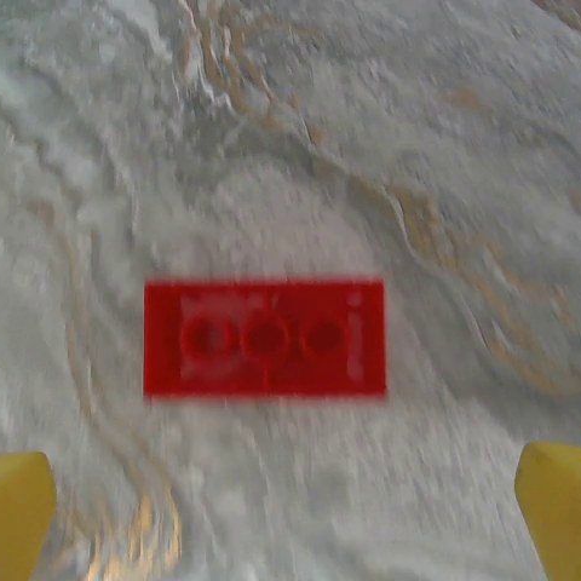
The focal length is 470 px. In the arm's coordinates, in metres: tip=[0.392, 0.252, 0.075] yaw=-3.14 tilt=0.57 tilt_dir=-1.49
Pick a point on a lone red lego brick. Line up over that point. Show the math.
Lone red lego brick: at (264, 340)
Going straight down, the gripper lands at: (293, 428)
Offset right in the picture ~ -0.006 m
Offset up in the picture ~ 0.026 m
Picture right, in the arm's axes = (cos(yaw), sin(yaw)) = (cos(-3.14), sin(-3.14)) = (-1.000, -0.002)
Picture up, in the arm's axes = (-sin(yaw), cos(yaw)) = (0.002, -1.000)
Move = offset right * picture right + offset up * picture up = -0.006 * (-1.000, -0.002) + 0.026 * (0.002, -1.000) = (0.006, -0.026) m
Target = tip + move = (0.392, 0.252) + (0.006, -0.026) = (0.398, 0.226) m
Length of the move = sqrt(0.006**2 + (-0.026)**2) = 0.027 m
Lined up before moving (within 0.02 m)? 0.027 >= 0.02, so no
